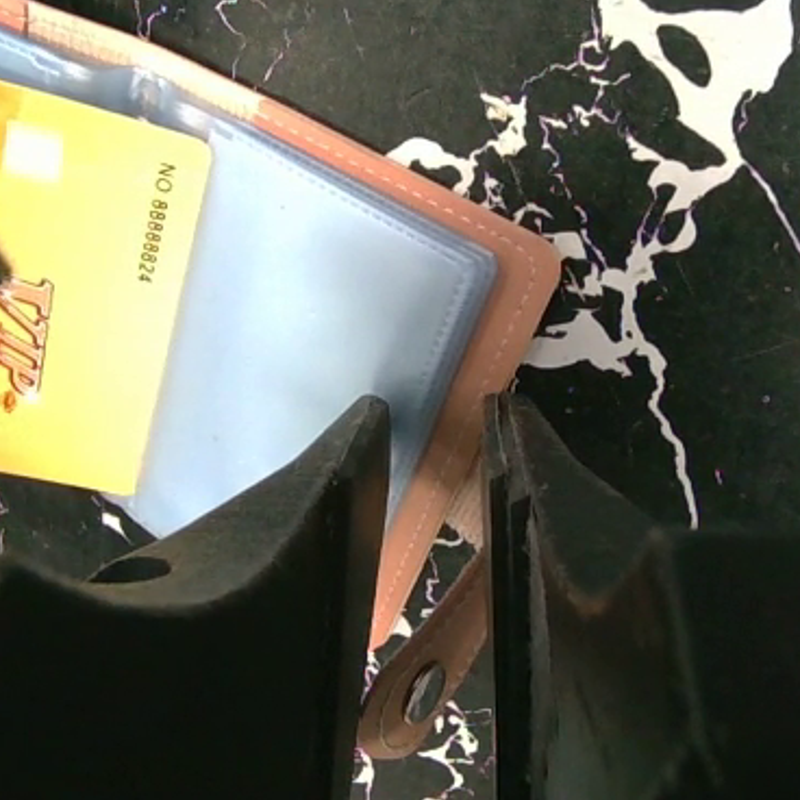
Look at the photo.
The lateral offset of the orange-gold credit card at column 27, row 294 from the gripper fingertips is 2.9 inches left.
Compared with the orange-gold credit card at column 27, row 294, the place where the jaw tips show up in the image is lower.
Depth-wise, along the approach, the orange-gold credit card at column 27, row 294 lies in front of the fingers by 0.8 inches.
